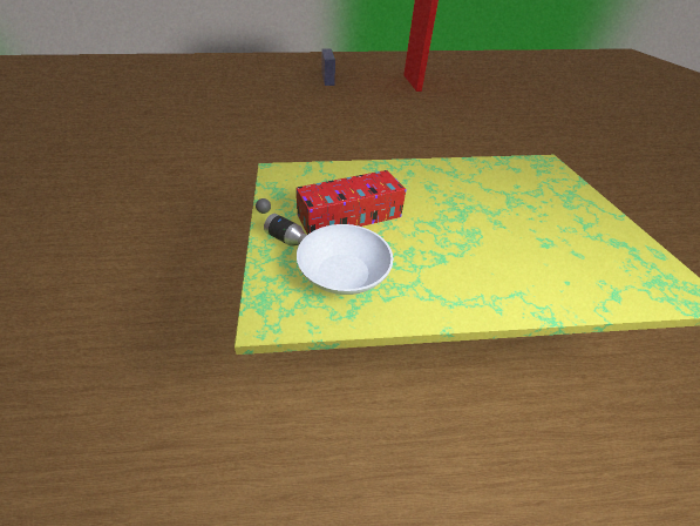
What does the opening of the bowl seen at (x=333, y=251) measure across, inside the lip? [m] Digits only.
0.191
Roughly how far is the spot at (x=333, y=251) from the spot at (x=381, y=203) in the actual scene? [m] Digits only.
0.177
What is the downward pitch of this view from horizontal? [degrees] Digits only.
45
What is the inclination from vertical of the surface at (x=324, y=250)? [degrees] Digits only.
48
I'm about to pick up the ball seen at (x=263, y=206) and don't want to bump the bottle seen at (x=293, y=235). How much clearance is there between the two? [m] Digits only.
0.057
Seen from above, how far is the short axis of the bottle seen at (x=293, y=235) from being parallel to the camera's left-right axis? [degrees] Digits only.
59
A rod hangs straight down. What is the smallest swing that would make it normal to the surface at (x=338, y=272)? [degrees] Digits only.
0
